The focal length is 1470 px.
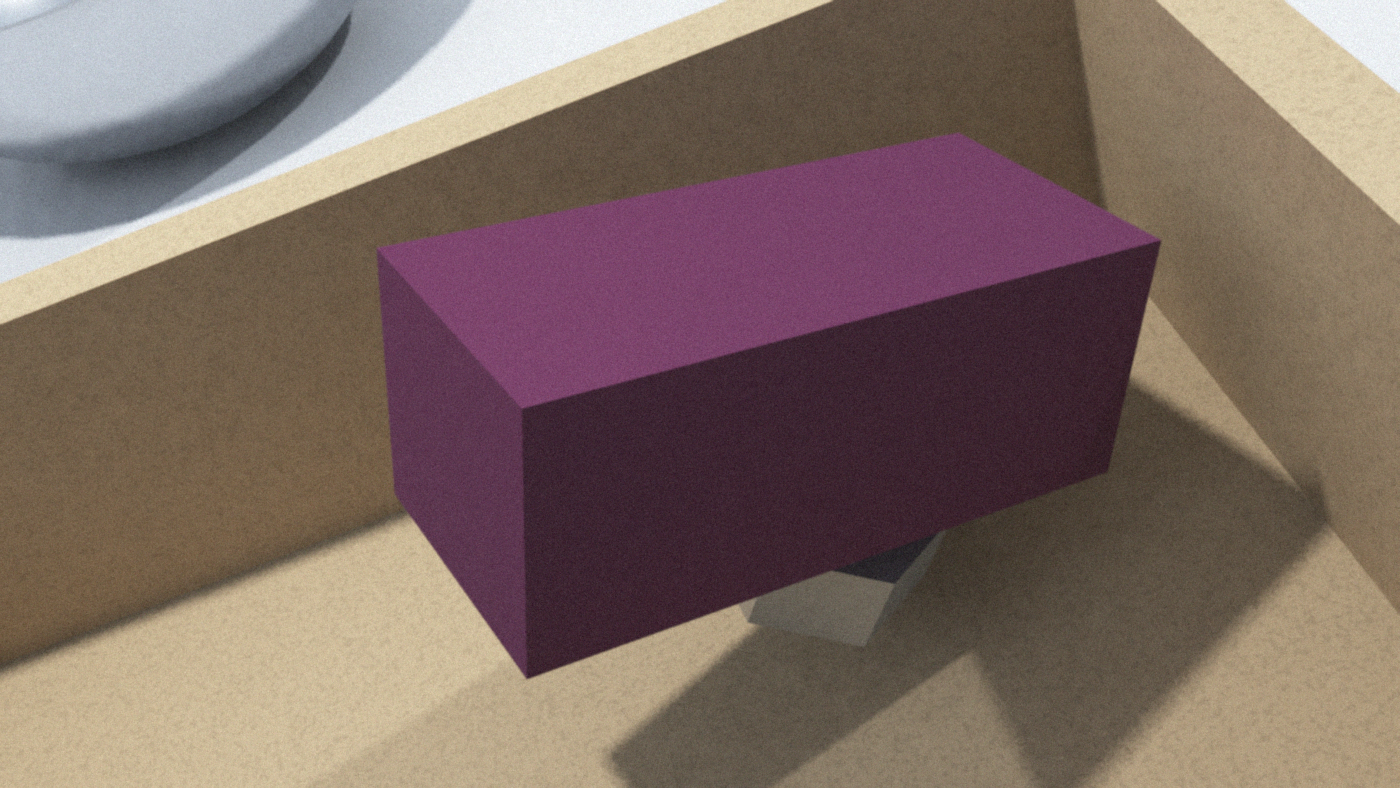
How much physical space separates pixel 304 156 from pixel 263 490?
6.49 inches

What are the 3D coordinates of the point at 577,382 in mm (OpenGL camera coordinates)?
(-14, 1, -163)

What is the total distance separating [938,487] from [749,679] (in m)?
0.058

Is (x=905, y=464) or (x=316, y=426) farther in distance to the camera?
(x=316, y=426)

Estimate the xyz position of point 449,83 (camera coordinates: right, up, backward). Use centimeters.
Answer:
(-7.3, 9.1, -43.0)

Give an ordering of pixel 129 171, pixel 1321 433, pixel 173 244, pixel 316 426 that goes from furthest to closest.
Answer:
pixel 129 171
pixel 316 426
pixel 173 244
pixel 1321 433

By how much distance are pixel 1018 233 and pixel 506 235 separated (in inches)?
2.75

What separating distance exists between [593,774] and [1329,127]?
0.479 ft

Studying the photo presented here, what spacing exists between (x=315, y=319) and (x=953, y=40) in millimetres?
124

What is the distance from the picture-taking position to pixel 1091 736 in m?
0.218

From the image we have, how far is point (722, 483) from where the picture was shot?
0.180 m

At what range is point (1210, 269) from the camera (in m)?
0.241

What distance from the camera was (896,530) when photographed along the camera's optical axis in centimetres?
20.3

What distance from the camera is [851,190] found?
212 mm

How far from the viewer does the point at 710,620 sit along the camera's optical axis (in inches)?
10.02

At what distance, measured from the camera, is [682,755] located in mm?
236

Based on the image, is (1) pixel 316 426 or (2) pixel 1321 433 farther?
(1) pixel 316 426

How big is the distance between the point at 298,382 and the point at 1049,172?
0.147 metres

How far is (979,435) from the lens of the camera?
0.663 feet

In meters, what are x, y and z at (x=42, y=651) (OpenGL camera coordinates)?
(-0.134, -0.052, -0.299)

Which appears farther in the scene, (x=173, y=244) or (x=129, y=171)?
(x=129, y=171)

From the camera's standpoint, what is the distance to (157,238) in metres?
0.257

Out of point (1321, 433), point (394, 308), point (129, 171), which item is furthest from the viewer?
point (129, 171)
